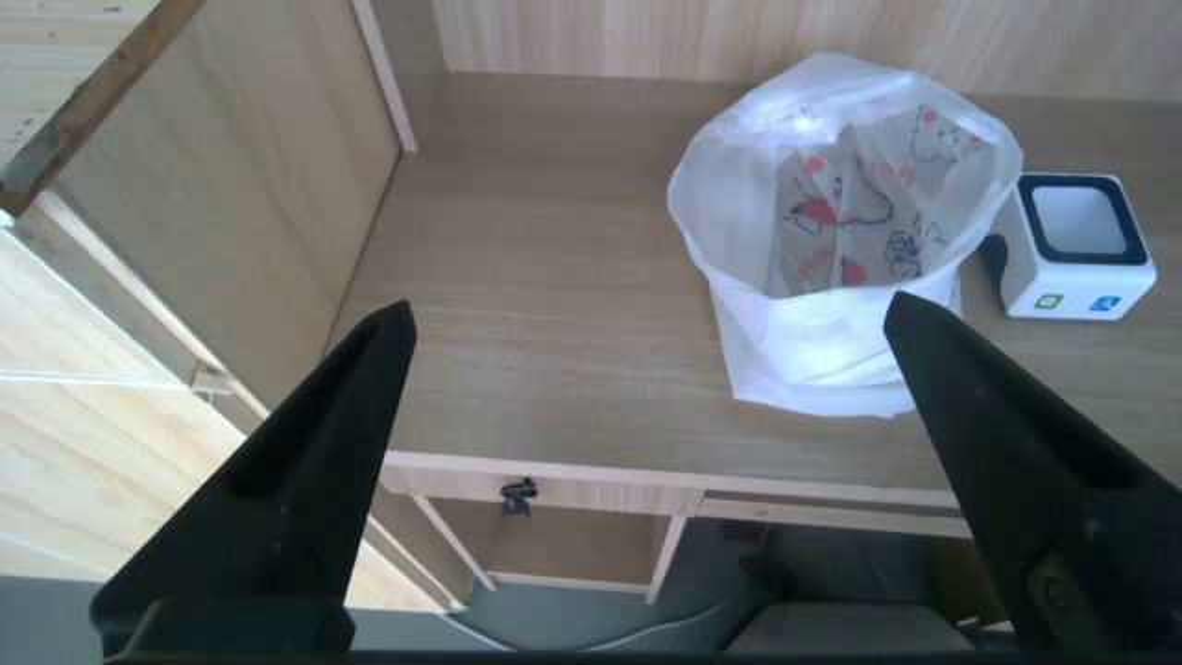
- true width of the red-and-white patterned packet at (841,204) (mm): 239
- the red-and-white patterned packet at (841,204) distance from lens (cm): 57.1
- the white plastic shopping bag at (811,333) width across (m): 0.240
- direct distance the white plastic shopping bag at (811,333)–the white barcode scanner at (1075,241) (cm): 26.2
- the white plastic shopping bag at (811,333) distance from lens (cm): 39.4
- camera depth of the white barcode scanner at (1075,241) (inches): 18.9
